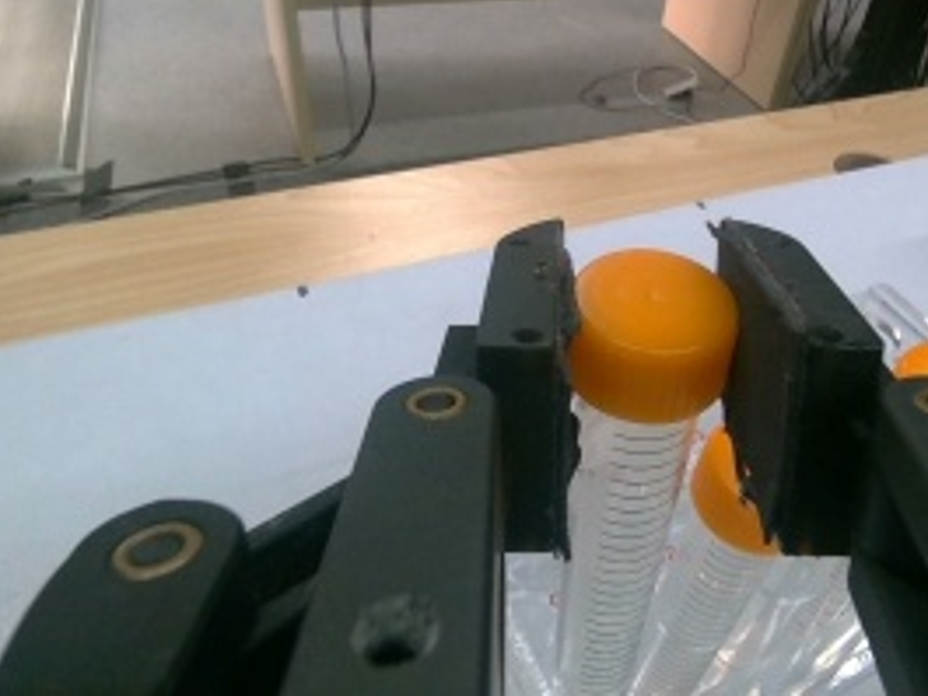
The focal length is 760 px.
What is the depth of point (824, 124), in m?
0.518
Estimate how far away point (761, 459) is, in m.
0.086
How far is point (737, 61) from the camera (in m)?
1.965
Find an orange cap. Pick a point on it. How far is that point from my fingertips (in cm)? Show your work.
Where the fingertips would meet: pixel (630, 290), depth ≈ 11.2 cm
Orange cap: pixel (660, 313), depth ≈ 9.8 cm
Forward = object depth − fingertip depth = 9.8 − 11.2 = -1.4 cm
Right of the fingertips ≈ 0.3 cm
Down from the fingertips ≈ 0.3 cm
Distance = √(forward² + right² + down²) = √((-1.4)² + 0.3² + 0.3²) = 1.5 cm
